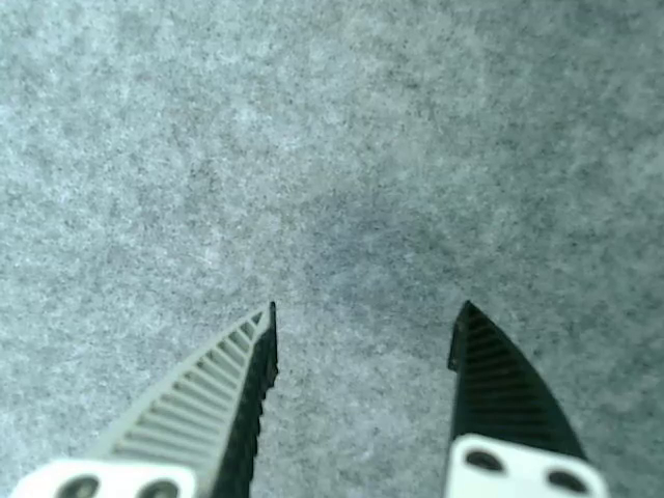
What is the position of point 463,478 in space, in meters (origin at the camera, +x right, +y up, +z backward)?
(0.020, -0.034, -0.070)

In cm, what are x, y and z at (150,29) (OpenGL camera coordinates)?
(-5.1, 6.2, -13.4)

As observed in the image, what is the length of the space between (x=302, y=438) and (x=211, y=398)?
0.249 ft

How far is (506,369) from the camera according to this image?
0.10m

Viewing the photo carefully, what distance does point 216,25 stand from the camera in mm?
133

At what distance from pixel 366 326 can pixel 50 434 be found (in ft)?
0.38

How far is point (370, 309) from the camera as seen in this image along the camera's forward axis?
0.478ft

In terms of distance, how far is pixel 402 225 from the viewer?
139 millimetres

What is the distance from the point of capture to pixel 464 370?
9.8cm

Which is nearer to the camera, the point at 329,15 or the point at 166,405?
the point at 166,405

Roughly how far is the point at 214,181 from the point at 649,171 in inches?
4.98

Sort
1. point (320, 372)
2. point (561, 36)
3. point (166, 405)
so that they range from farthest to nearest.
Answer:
1. point (320, 372)
2. point (561, 36)
3. point (166, 405)

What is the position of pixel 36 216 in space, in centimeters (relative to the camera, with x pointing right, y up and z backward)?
(-9.2, 1.0, -14.8)

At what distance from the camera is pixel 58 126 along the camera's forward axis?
5.55 inches

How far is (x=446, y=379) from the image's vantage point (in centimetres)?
14.9

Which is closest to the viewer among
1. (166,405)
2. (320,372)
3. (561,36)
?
(166,405)

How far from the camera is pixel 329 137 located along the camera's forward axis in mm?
136

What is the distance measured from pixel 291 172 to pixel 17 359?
0.11 meters

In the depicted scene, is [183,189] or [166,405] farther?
[183,189]

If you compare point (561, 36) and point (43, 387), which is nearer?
point (561, 36)

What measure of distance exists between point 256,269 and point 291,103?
0.166ft

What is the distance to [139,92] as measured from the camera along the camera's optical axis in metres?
0.14

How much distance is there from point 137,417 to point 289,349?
6.9 cm
